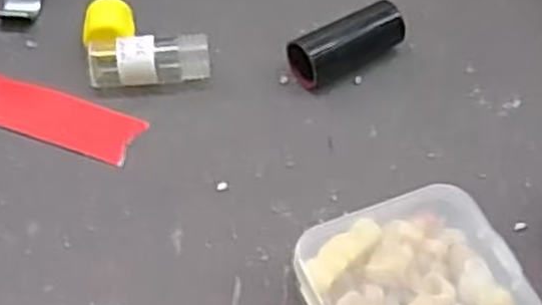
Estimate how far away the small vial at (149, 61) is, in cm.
27.9
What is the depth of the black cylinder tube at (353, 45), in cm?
27.6
